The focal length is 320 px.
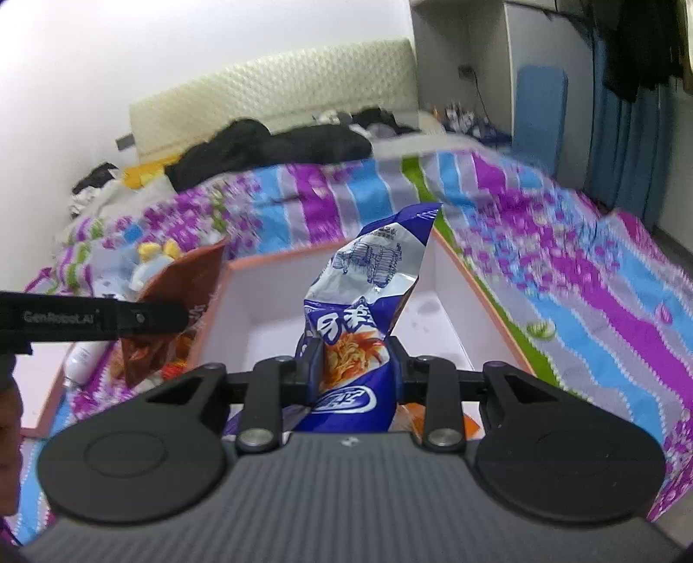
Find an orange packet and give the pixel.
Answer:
(467,422)

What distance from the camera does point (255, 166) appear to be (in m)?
0.844

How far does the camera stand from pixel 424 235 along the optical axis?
16.0 centimetres

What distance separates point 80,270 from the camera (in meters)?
0.663

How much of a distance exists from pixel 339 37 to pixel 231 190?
4.927ft

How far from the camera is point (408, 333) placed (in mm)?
444

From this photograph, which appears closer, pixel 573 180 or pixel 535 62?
pixel 535 62

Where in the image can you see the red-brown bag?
(181,285)

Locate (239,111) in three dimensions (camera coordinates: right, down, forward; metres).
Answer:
(-0.675, -0.939, 1.688)

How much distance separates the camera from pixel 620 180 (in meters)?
1.480

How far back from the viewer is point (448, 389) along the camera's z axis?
0.077 meters

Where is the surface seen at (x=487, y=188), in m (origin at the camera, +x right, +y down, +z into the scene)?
(0.320, -0.189, 0.697)

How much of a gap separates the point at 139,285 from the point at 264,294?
24.3 cm

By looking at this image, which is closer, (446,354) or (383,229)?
(383,229)

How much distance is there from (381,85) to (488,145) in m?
0.726

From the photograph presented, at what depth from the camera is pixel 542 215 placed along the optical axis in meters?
0.609

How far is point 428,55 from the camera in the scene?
1651 mm

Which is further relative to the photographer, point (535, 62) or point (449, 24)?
point (449, 24)

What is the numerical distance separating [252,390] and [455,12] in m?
2.269
